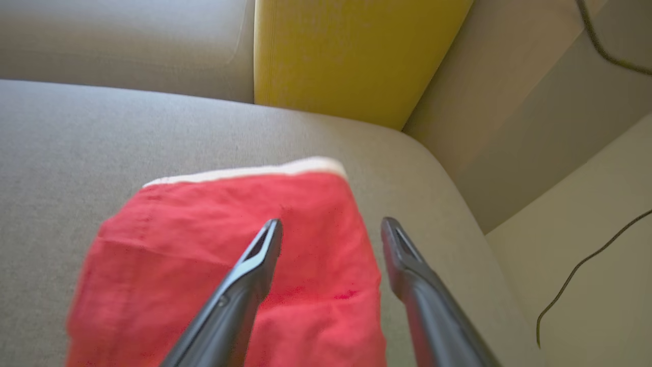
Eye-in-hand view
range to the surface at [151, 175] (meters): 0.238
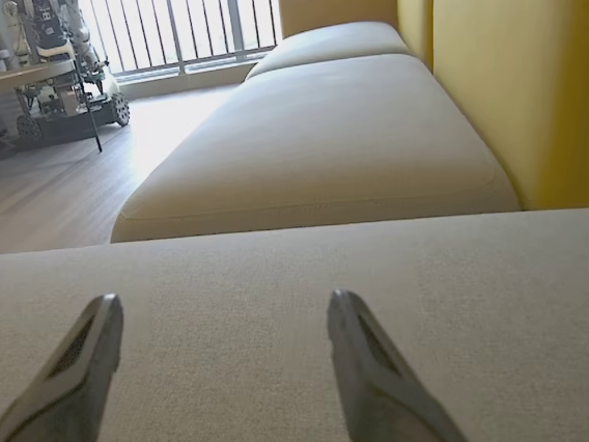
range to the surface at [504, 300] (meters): 0.350
